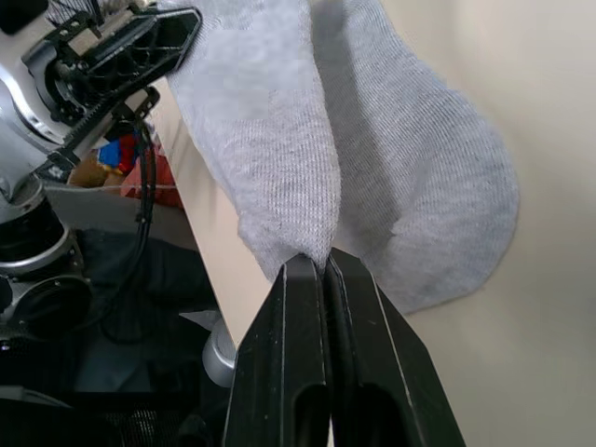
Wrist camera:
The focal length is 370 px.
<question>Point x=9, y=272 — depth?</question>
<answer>Roughly 281 mm</answer>
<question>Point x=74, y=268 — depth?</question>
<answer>Roughly 317 mm</answer>
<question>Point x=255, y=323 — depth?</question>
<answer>Roughly 69 mm</answer>
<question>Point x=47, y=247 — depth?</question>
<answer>Roughly 297 mm</answer>
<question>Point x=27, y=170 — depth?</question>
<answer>Roughly 226 mm</answer>
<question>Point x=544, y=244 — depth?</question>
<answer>Roughly 116 mm</answer>
